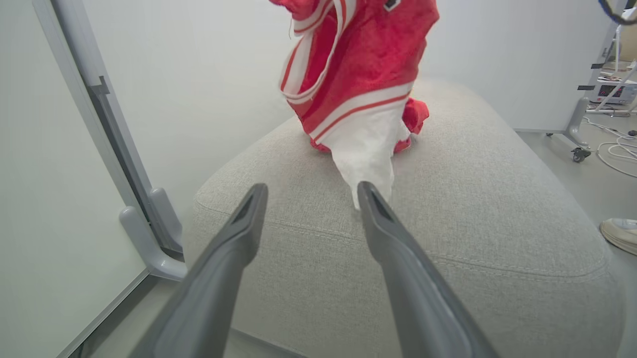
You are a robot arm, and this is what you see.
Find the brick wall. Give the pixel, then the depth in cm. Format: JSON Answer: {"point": null, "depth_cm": null}
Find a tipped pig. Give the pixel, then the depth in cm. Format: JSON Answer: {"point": null, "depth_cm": null}
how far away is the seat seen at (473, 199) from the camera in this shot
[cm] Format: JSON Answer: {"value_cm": 27.6}
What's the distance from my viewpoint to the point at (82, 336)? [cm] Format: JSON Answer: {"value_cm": 44.0}
